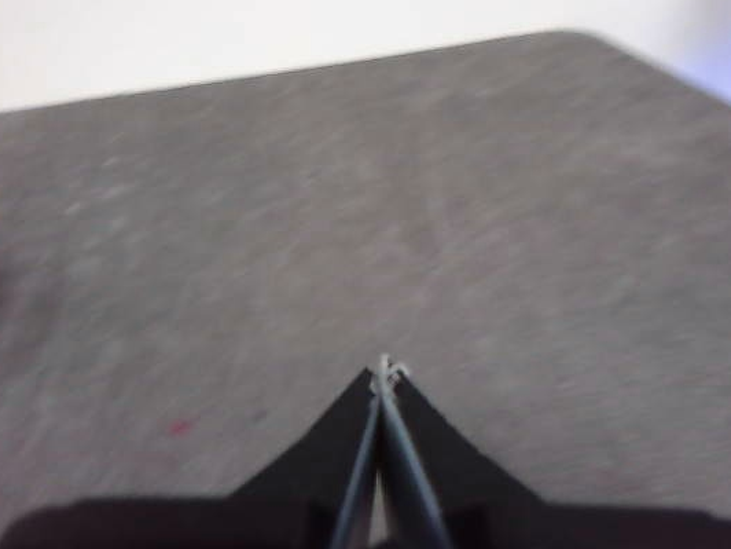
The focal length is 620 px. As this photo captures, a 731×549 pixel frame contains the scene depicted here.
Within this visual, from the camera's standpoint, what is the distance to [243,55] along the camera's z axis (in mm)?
709

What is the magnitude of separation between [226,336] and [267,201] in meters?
0.152

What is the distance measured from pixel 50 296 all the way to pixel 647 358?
13.76 inches

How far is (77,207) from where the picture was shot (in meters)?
0.492

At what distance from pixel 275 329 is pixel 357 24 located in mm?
484

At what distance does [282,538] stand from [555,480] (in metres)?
0.227

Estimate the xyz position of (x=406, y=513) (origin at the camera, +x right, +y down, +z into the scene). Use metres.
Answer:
(0.006, 0.037, 0.098)

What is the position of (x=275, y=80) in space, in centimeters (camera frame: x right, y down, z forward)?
(-10.2, -22.1, 70.8)

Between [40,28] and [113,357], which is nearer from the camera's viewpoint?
[113,357]

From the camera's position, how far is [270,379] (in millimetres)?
319

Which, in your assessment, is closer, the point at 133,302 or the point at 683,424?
the point at 683,424

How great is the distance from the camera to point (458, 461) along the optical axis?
0.090 meters

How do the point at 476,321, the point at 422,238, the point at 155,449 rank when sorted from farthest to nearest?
the point at 422,238
the point at 476,321
the point at 155,449

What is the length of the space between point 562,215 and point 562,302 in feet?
0.310

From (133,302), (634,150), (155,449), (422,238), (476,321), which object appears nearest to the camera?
(155,449)

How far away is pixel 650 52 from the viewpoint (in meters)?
0.795

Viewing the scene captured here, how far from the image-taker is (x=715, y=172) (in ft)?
1.466

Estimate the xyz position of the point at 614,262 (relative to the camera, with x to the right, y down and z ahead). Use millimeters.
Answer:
(151, -7, 370)

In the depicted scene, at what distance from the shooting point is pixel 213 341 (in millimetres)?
346

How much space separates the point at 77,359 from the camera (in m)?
0.345

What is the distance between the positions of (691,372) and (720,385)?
1.3 centimetres

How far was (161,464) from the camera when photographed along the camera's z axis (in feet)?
0.925

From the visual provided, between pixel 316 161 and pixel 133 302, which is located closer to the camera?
pixel 133 302
